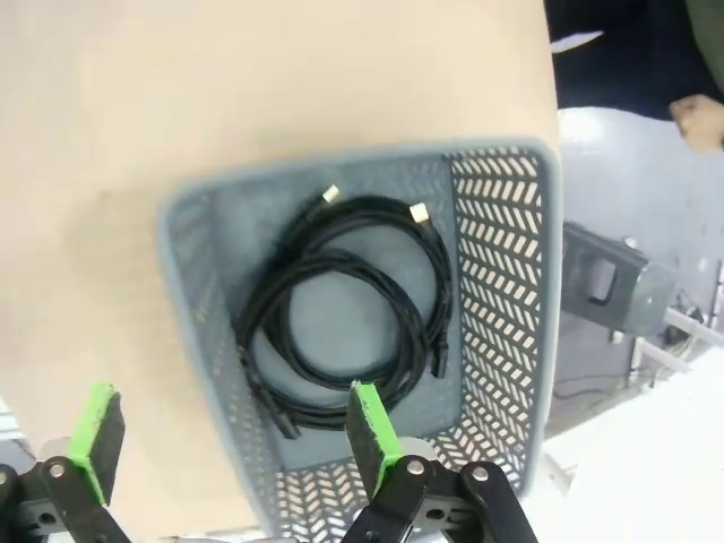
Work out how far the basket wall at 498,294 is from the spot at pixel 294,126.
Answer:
8.0 in.
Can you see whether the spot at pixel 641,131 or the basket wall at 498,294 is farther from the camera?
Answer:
The spot at pixel 641,131.
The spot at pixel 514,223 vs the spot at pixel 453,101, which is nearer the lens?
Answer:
The spot at pixel 514,223.
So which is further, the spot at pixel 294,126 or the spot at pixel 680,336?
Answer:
The spot at pixel 680,336.
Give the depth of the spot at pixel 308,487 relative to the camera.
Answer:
14.3 in.
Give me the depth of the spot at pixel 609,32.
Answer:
22.4 in.
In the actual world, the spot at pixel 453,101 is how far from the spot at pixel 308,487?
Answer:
14.8 in.
